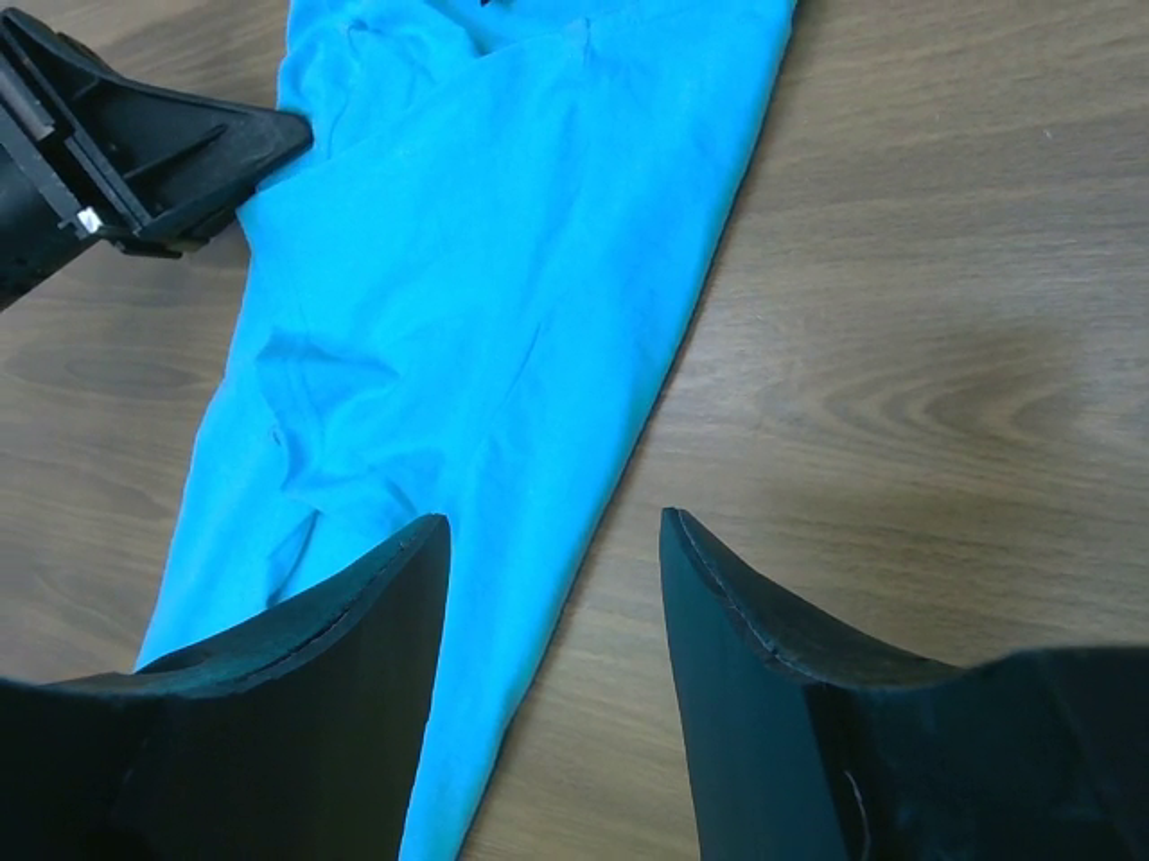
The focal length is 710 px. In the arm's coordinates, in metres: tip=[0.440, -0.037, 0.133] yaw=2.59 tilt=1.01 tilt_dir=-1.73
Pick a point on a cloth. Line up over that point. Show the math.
Cloth: pixel (480, 259)
Spot straight below the gripper: (725, 496)
Offset right in the picture ≈ -0.090 m
Offset up in the picture ≈ 0.090 m
Picture right, in the arm's axes = (cos(yaw), sin(yaw)) = (cos(2.59), sin(2.59)) = (-0.852, 0.524)
Picture up, in the arm's axes = (-sin(yaw), cos(yaw)) = (-0.524, -0.852)
Move = offset right × picture right + offset up × picture up = -0.090 × (-0.852, 0.524) + 0.090 × (-0.524, -0.852) = (0.030, -0.124) m
Target = tip + move = (0.440, -0.037) + (0.030, -0.124) = (0.470, -0.161) m
Distance to move = √(0.030² + (-0.124)²) = 0.128 m
Lined up already (within 0.02 m)? 0.128 ≥ 0.02, so no
